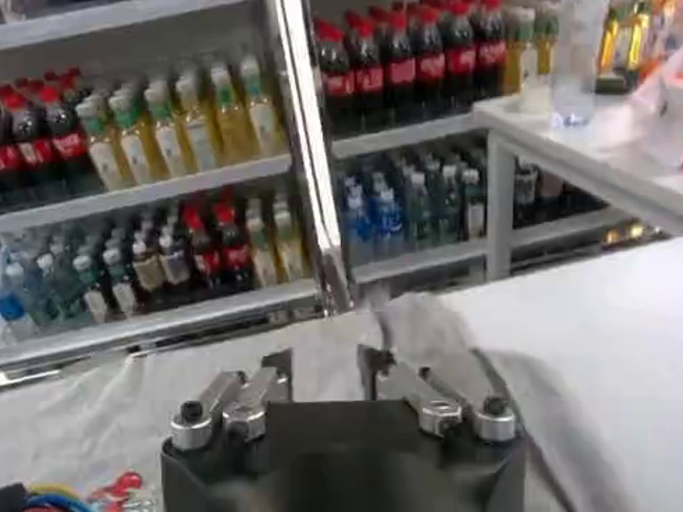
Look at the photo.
How far does the point at (533, 342) lie from the point of view of this shot? In cm, please.
32.9
nearer the camera? the point at (518, 359) or the point at (362, 221)
point at (518, 359)
The point at (187, 231) is less than 300 centimetres from camera, true?
Yes
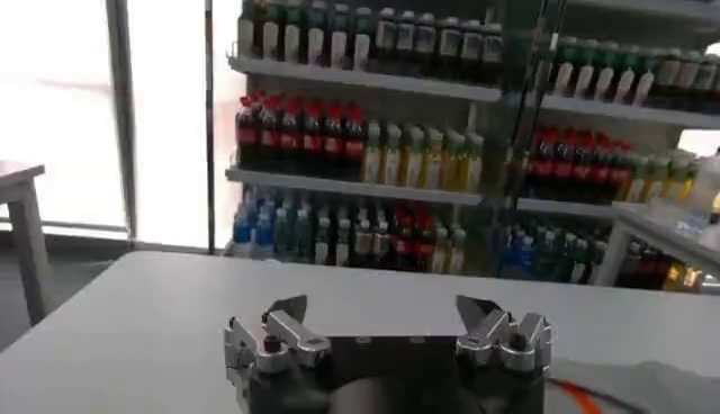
How far does the point at (272, 271) lie from the point of view of this shot? In cm, please.
52.5
nearer the camera? the point at (164, 120) or the point at (401, 249)
point at (401, 249)
The point at (356, 141) is less than 60 centimetres from camera, true?
No
